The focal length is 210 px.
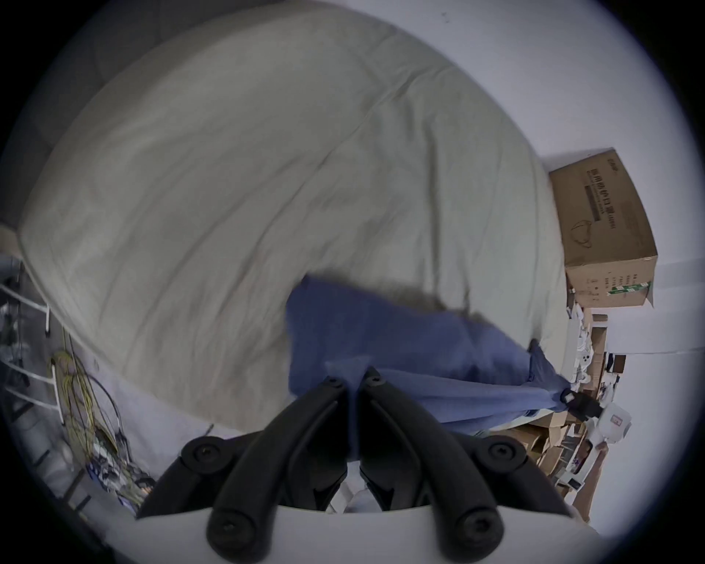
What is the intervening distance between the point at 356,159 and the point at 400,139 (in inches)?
3.52

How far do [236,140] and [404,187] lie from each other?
19.3cm

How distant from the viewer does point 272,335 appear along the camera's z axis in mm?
157

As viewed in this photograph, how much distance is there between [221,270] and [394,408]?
154 millimetres

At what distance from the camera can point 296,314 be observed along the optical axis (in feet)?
0.554

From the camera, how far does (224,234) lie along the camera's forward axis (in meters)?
0.149

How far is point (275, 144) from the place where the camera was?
173 millimetres

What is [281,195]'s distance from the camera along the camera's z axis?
17.1cm

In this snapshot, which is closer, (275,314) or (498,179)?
(275,314)

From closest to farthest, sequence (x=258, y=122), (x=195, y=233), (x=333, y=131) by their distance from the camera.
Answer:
(x=195, y=233) < (x=258, y=122) < (x=333, y=131)

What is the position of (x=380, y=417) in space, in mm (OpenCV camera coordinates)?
(10, 49, 66)

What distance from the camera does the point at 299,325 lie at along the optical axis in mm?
169

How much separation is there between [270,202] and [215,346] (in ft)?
0.424

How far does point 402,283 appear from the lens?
0.210 meters

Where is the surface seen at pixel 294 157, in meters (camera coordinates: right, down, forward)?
(-0.058, -0.125, 0.179)

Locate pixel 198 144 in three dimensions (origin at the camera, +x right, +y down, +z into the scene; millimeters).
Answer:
(-155, -140, 142)

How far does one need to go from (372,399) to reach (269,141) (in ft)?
0.760

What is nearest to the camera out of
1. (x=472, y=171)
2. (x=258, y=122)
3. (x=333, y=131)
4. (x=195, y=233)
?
(x=195, y=233)

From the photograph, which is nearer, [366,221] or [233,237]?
[233,237]

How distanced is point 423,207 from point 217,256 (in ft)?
0.740

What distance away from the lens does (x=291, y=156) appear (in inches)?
7.01

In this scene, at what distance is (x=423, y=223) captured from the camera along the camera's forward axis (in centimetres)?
23.0
